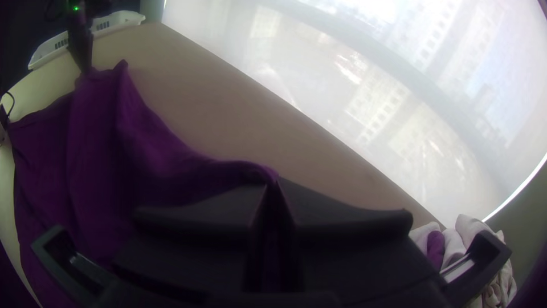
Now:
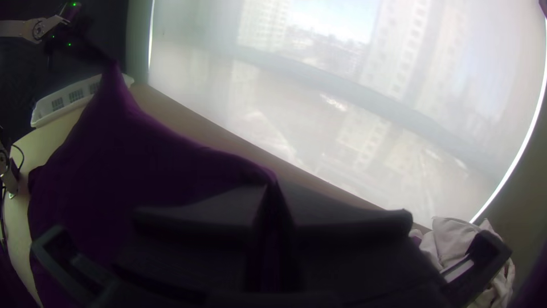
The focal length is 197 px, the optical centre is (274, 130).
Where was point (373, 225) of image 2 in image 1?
on the gripper
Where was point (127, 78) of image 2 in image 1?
[138, 16]
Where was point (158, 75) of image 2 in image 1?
[172, 14]
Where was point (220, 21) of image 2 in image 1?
out of view
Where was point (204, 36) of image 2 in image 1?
out of view
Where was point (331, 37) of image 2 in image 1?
out of view
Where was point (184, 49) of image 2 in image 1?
out of view
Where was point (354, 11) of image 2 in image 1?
out of view
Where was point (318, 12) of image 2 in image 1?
out of view
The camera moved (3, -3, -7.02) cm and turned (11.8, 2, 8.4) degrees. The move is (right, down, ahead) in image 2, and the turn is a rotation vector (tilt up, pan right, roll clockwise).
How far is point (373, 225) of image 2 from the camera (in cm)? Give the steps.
In image 1: it moves with the camera, so can't triangulate
Depth by eye ≈ 3.6 cm
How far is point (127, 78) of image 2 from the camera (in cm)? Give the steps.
In image 1: (138, 16)
Lens distortion: too large to triangulate
Depth by eye ≈ 70.3 cm
